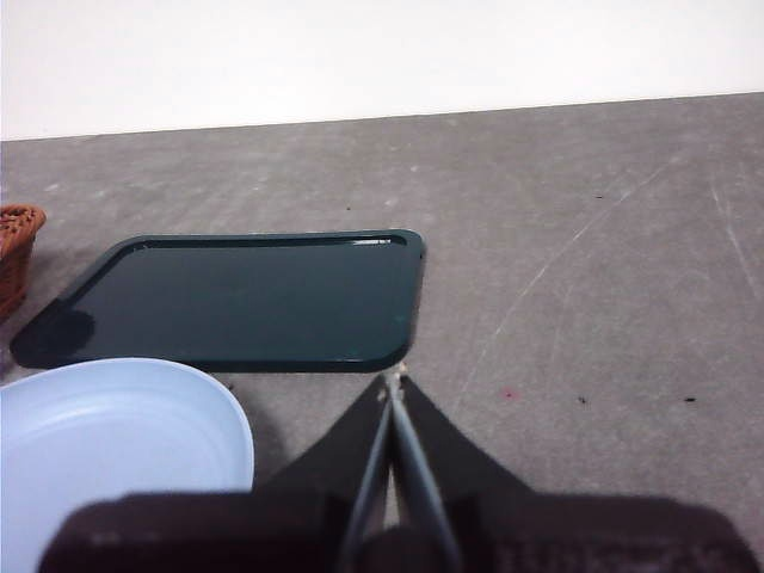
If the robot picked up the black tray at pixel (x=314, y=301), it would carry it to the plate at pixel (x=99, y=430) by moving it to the left in the frame.
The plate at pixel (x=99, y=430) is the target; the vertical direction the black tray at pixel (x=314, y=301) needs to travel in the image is down.
